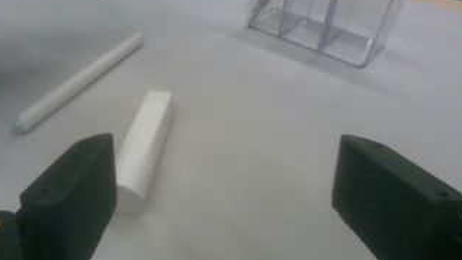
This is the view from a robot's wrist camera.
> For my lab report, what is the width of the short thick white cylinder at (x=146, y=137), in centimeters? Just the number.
2.2
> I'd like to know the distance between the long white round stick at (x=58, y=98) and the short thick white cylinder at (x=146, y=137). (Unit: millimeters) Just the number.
95
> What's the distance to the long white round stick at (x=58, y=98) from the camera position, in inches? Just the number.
9.5
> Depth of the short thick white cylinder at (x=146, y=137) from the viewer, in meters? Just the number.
0.192
